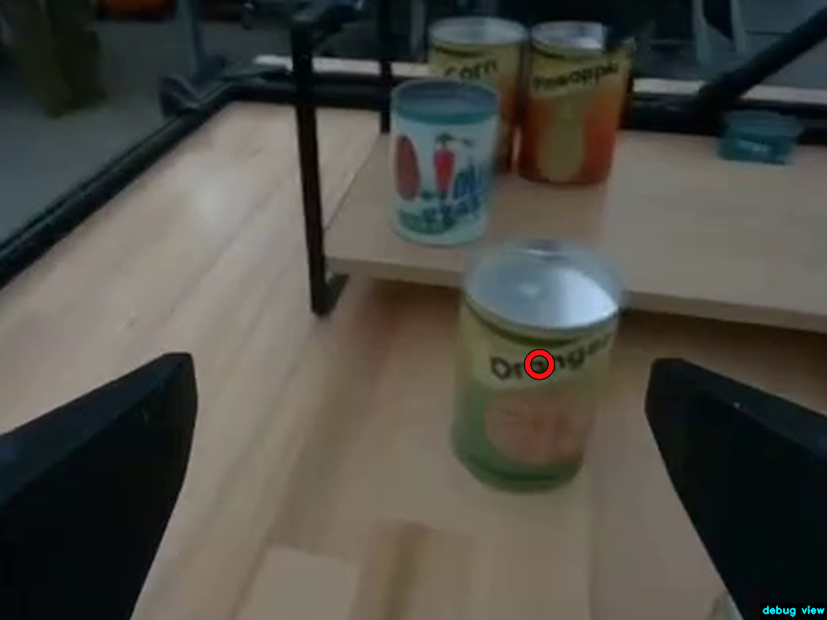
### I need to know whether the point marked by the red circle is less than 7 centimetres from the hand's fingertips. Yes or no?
No.

